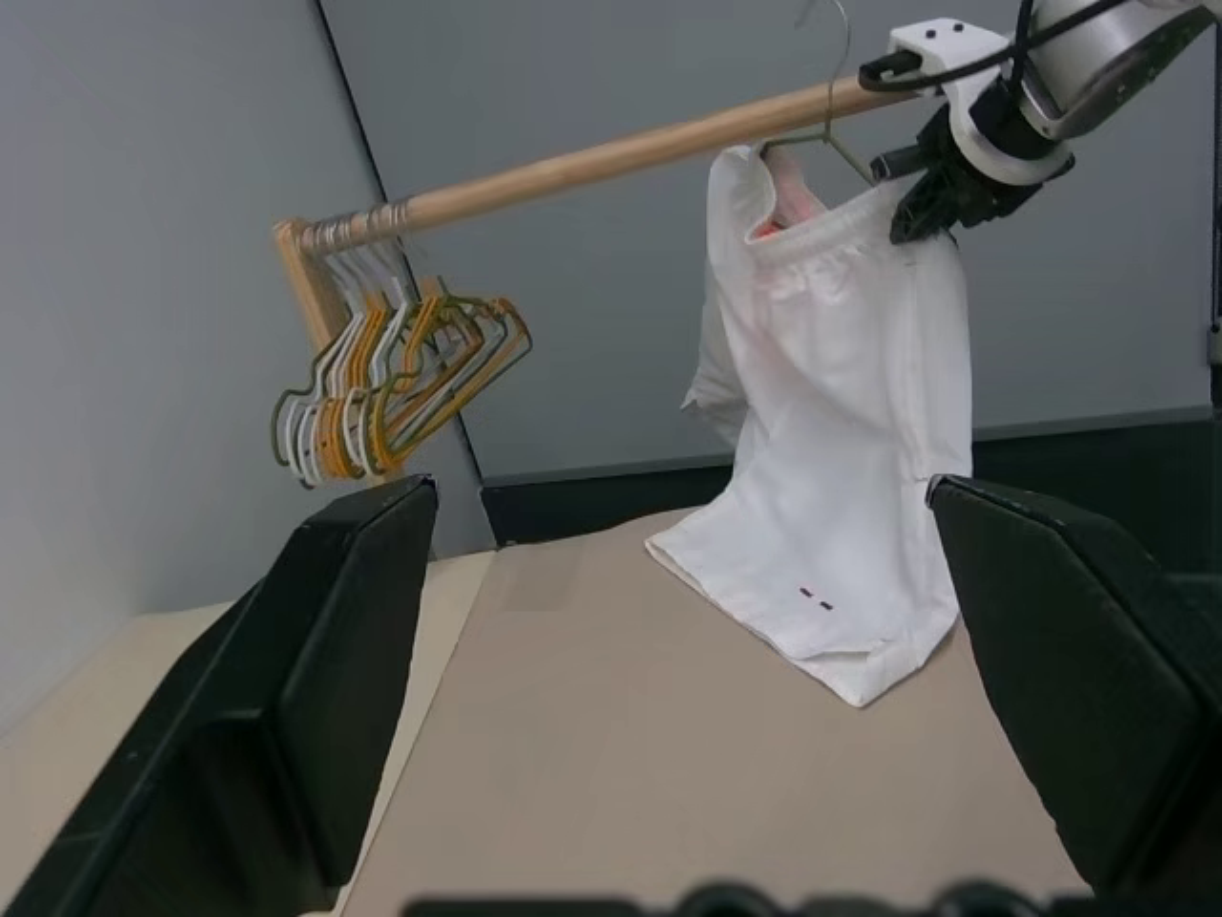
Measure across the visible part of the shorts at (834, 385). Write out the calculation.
True size ~ 32.7 cm
Endpoints: (789, 660), (867, 189)
Apparent size = sqrt((867 - 789)**2 + (660 - 189)**2) = 477 px
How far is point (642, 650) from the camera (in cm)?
50.2
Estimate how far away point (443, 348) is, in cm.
73.7
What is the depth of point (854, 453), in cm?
57.5
